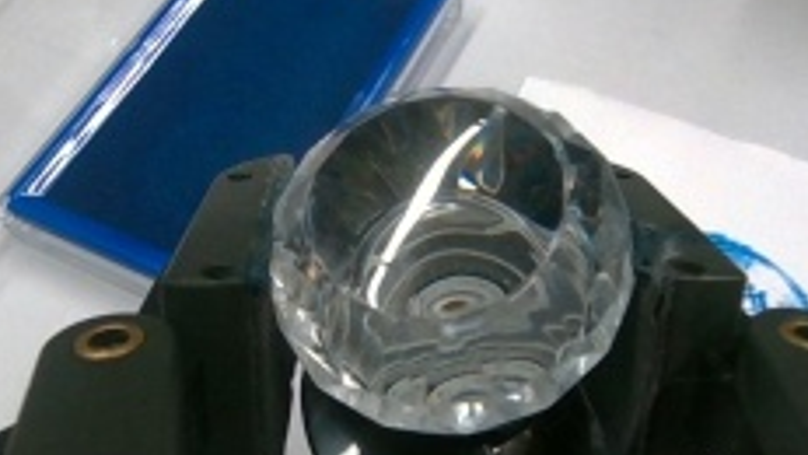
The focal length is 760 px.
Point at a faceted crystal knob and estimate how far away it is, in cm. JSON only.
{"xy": [452, 236], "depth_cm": 9.6}
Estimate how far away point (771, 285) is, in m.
0.205
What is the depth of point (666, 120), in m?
0.234
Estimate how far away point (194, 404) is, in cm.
8.1
